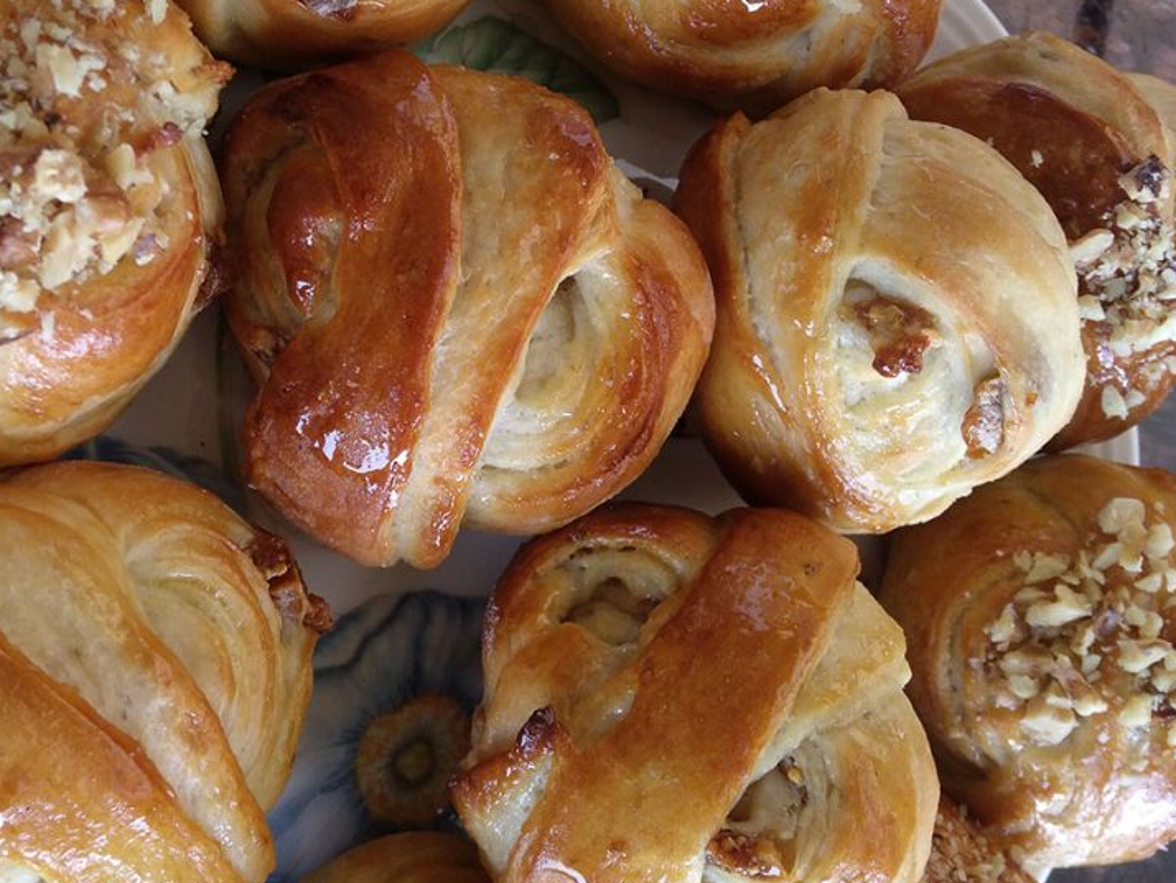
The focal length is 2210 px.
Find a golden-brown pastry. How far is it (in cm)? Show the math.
Pixel: (450, 308)
Edge pixels: (308, 76), (572, 516)
Size in the image = √((572 − 308)² + (516 − 76)²) = 513 px
Real size ≈ 8.2 cm
Distance = focal length × real size / size in the image = 2210 × 8.2 / 513 = 35.3 cm
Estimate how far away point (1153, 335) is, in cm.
40.1
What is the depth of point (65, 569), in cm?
32.5
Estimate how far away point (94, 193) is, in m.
0.320
